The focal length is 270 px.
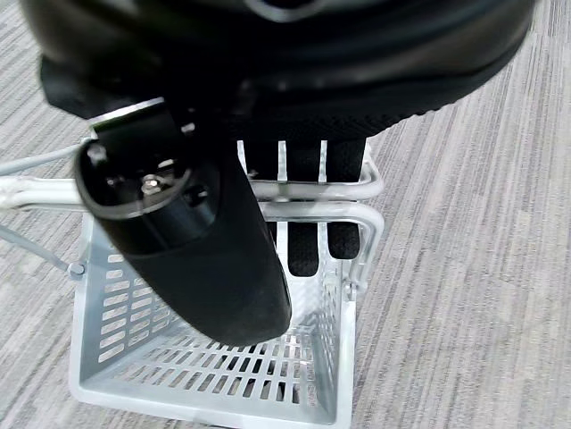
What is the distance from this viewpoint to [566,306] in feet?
1.937

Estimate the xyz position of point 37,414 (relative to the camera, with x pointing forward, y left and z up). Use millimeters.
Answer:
(551, 518, -402)

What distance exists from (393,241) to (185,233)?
67.7 centimetres

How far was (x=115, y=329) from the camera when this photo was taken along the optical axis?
27.7 centimetres

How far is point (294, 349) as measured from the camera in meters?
0.357

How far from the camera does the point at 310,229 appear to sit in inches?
4.48

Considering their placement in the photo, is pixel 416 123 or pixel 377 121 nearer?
pixel 377 121

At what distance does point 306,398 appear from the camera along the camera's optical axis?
25.9 centimetres

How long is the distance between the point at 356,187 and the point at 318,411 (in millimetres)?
226

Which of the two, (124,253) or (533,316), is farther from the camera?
(533,316)

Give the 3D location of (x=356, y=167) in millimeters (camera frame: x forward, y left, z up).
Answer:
(108, -29, 22)

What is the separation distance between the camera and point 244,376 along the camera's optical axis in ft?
0.944

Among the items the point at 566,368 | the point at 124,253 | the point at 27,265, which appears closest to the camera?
the point at 124,253

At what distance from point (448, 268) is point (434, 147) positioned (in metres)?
0.356

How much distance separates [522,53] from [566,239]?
0.701 meters

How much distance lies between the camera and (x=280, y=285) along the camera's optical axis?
0.287 ft

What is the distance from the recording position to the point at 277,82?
0.166ft

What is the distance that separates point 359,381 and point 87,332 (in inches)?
19.67

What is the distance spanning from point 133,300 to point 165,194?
284 millimetres

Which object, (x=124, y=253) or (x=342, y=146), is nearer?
(x=124, y=253)

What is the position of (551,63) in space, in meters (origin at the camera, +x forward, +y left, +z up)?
(0.899, -0.910, 0.541)

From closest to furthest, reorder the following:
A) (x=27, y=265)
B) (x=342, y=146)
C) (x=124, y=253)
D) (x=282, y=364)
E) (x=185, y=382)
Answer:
(x=124, y=253)
(x=342, y=146)
(x=185, y=382)
(x=282, y=364)
(x=27, y=265)

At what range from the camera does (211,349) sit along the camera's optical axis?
0.306 metres
